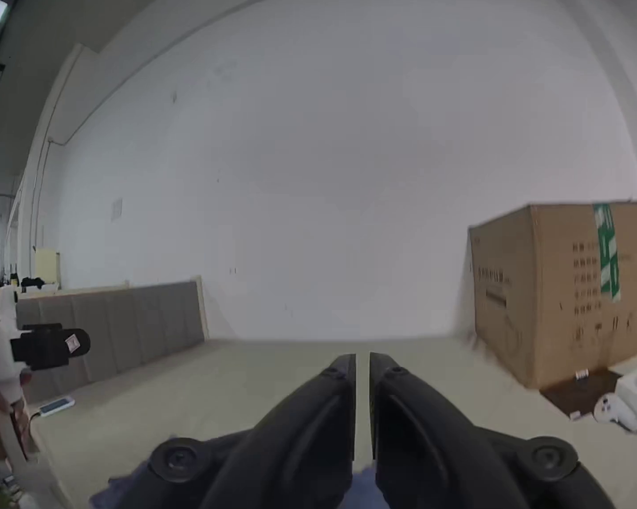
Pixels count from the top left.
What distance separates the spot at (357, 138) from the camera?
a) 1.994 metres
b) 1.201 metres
b
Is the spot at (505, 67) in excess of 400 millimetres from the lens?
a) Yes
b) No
a
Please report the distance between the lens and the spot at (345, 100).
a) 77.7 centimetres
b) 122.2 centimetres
b
